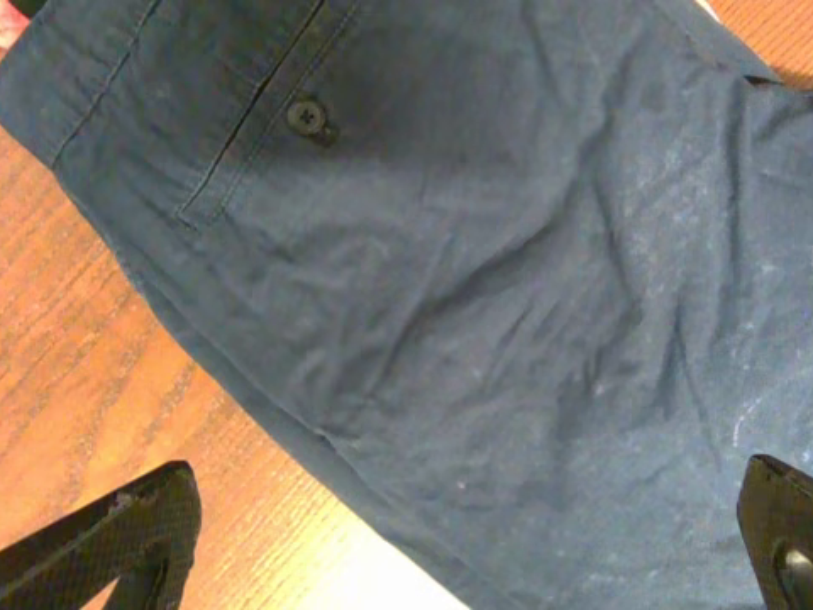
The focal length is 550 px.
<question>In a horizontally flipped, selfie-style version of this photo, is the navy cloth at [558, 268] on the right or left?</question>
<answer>left</answer>
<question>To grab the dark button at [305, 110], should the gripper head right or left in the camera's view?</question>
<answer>left</answer>
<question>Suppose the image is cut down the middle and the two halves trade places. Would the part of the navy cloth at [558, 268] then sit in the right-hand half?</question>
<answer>no</answer>
